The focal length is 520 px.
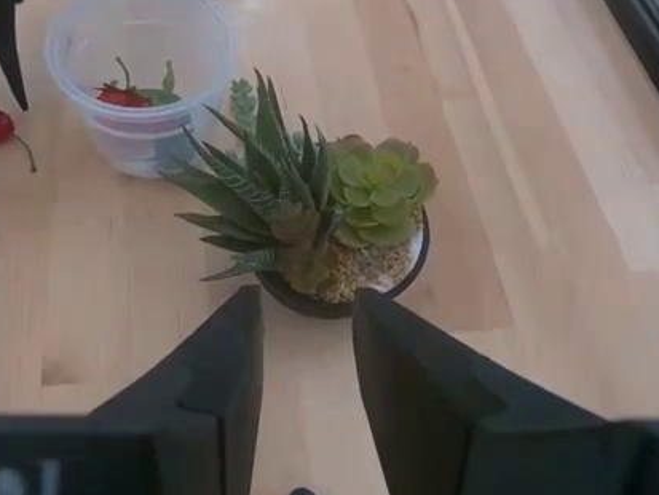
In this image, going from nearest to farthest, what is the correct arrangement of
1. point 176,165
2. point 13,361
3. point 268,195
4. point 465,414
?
1. point 465,414
2. point 268,195
3. point 13,361
4. point 176,165

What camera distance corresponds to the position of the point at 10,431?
0.104 feet

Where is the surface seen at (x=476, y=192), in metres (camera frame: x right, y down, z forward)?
(0.102, -0.039, 0.379)

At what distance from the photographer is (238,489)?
7.2 centimetres

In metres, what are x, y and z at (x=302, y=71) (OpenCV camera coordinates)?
(-0.022, -0.138, 0.399)

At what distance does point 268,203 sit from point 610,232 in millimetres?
272

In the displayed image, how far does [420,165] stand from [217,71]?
127mm

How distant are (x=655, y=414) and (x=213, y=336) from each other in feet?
1.110

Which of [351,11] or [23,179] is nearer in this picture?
[23,179]

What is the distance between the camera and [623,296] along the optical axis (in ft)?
1.195

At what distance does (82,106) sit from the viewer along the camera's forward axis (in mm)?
260

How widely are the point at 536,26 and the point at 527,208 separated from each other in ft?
0.645

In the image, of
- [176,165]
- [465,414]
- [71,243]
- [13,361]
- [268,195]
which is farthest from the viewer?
[176,165]

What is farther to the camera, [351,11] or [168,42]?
[351,11]

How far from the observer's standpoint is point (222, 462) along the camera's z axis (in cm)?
5.6

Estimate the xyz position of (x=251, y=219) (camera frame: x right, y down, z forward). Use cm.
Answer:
(-3.6, -1.3, 23.3)

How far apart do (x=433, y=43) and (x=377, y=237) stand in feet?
0.819

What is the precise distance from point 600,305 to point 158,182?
0.299 m

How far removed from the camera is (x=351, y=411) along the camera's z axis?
0.292 meters

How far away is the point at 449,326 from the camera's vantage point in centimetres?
32.8

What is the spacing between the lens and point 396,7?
1.485 feet

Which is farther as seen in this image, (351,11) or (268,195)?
(351,11)

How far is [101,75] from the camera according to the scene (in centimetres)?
32.2
